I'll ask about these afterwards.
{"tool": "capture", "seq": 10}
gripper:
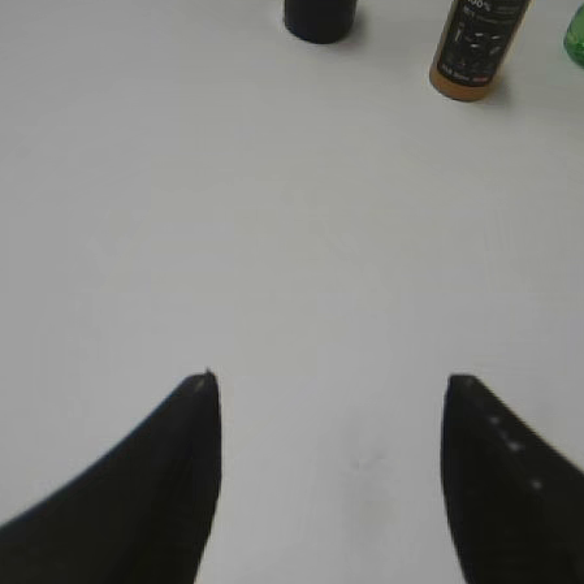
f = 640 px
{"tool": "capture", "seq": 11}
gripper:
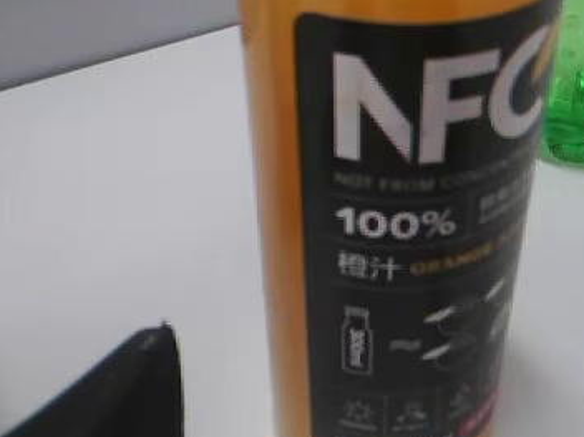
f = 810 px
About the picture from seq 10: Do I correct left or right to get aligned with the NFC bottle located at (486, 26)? Measured against the claw, the NFC bottle located at (486, 26) lies right.
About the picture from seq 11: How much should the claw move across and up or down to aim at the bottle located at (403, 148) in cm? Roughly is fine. You point straight at the bottle located at (403, 148) after moving 0 cm right and 3 cm up.
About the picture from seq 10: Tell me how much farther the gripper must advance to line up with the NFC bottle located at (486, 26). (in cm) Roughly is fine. Only counting the approach direction, the NFC bottle located at (486, 26) is forward of the fingertip plane by 39 cm.
